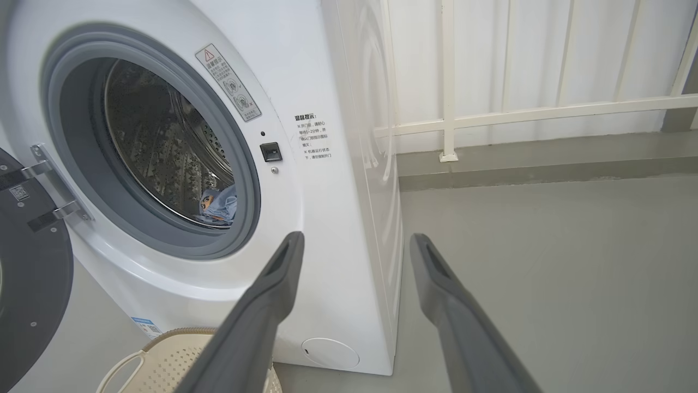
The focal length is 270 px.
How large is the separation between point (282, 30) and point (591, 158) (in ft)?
3.781

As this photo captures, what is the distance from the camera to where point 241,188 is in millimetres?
338

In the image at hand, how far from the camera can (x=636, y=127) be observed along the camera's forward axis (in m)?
0.996

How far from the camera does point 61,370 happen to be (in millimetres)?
621

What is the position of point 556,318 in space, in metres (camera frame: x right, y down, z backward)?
(0.419, 0.248, -0.526)

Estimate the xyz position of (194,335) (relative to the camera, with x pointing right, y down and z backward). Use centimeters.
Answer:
(-29.7, 27.0, -50.6)

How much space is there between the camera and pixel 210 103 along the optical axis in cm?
28.7

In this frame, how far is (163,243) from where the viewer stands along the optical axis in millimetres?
437

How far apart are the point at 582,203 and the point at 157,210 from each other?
114.9 centimetres

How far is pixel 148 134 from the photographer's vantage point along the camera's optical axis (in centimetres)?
56.0

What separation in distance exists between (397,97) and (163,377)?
1.044 m

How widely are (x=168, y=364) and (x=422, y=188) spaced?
0.943 m

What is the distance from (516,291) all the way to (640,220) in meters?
0.473

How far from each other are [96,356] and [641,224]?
4.907 ft

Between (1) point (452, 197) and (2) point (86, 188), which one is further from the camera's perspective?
(1) point (452, 197)

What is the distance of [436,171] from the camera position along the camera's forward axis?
1039 mm

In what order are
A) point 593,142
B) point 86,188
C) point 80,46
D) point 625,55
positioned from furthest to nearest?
point 593,142 > point 625,55 > point 86,188 > point 80,46

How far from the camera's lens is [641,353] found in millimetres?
430

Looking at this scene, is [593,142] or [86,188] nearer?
[86,188]

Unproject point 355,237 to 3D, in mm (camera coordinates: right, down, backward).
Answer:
(8, 50, -324)

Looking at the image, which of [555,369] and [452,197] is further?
[452,197]

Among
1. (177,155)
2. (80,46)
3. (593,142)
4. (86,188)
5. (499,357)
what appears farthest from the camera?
(593,142)

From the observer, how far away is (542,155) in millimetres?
1006
